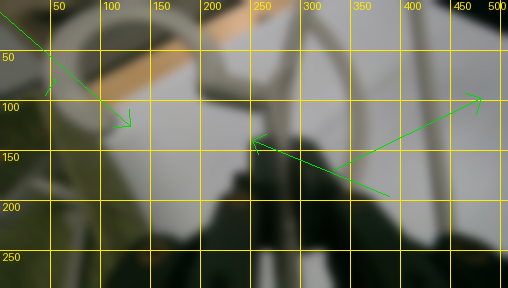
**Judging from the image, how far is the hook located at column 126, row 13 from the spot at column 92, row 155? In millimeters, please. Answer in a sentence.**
Measured in 3D, the distance from the hook located at column 126, row 13 to the spot at column 92, row 155 is 227 millimeters.

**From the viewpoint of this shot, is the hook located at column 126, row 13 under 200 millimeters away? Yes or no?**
yes

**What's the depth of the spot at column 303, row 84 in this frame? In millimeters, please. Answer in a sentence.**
From where the picture was taken, the spot at column 303, row 84 is about 398 millimeters away.

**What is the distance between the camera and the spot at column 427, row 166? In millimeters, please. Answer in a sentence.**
The distance between the lens and the spot at column 427, row 166 is 322 millimeters.

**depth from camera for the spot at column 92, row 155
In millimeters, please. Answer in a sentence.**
Looking through the camera, the spot at column 92, row 155 is about 285 millimeters away.

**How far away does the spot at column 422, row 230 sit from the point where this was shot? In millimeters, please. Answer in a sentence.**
The image puts the spot at column 422, row 230 at a depth of 286 millimeters.

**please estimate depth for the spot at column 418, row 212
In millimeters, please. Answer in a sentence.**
The spot at column 418, row 212 appears at a camera distance of 295 millimeters.

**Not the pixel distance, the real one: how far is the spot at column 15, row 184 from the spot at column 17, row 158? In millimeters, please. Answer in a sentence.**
The spot at column 15, row 184 and the spot at column 17, row 158 are 42 millimeters apart.

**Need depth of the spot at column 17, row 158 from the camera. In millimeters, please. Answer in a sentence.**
The distance from the camera to the spot at column 17, row 158 is 298 millimeters.

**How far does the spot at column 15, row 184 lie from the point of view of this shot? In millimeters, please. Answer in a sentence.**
The image puts the spot at column 15, row 184 at a depth of 317 millimeters.

